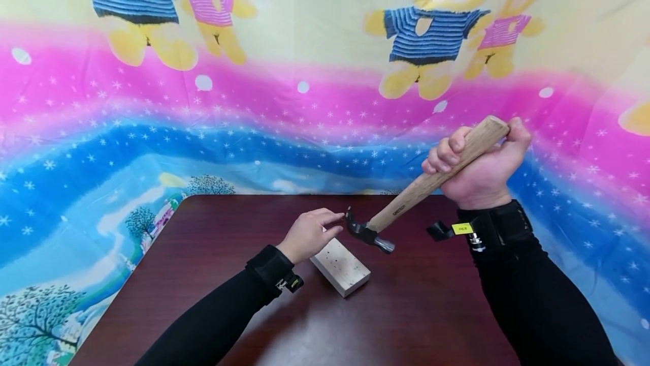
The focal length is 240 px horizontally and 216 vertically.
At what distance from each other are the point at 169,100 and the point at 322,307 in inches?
24.91

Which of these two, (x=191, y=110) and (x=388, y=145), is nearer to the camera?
(x=191, y=110)

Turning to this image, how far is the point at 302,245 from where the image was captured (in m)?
0.407

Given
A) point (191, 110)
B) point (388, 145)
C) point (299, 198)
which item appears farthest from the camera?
point (299, 198)

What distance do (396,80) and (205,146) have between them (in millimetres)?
529

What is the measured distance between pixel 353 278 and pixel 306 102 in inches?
18.01

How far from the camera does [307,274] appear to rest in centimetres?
58.5

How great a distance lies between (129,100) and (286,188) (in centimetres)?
47.5

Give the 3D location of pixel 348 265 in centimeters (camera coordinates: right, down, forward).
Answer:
(5.6, 21.1, 55.2)

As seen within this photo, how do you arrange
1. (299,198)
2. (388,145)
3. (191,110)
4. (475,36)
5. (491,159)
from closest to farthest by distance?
(491,159)
(475,36)
(191,110)
(388,145)
(299,198)

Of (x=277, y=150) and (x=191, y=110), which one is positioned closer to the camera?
(x=191, y=110)

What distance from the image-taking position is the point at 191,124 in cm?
61.8

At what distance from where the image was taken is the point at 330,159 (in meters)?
0.678

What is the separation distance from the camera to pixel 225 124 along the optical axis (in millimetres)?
653

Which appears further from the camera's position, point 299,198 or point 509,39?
point 299,198

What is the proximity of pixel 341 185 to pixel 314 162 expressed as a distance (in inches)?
5.33

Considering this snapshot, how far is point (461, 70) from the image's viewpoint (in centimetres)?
55.2

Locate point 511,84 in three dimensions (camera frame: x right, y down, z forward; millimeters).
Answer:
(466, -273, 597)

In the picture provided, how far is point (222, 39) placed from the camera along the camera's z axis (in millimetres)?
482

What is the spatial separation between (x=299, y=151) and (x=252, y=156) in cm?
15.4

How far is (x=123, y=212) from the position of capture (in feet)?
1.980

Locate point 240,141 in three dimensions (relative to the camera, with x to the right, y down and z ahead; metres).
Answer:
(-0.242, -0.134, 0.691)

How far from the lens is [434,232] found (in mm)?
339
